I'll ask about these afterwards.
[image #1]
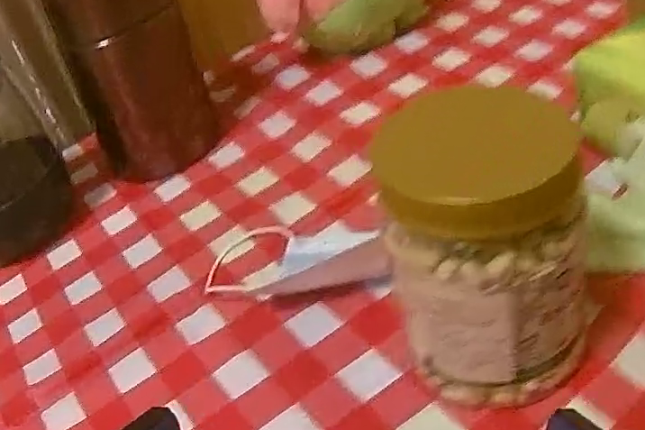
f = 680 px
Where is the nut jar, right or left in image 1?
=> Right
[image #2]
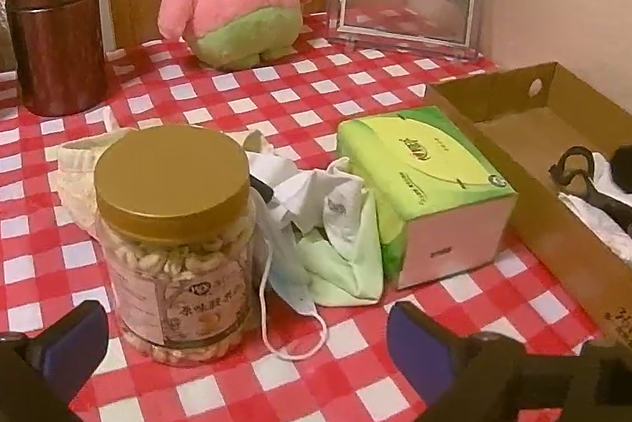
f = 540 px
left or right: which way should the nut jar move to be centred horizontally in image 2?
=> Right
